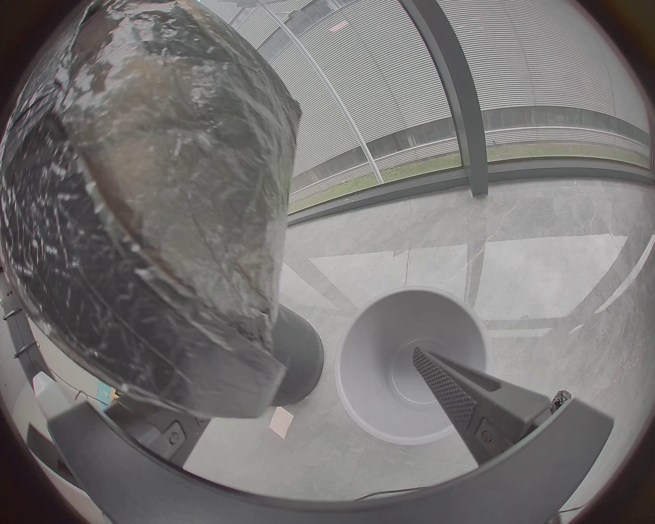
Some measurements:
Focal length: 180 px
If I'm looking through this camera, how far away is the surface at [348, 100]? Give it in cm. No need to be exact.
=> I'd estimate 54 centimeters.
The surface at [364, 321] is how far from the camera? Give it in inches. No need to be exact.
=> 12 inches.
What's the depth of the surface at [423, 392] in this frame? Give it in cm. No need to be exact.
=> Roughly 32 centimeters.
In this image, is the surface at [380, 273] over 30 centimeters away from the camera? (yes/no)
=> Yes
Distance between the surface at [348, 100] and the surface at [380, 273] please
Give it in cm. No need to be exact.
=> Best guess: 69 centimeters.
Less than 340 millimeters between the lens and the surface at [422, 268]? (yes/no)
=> No
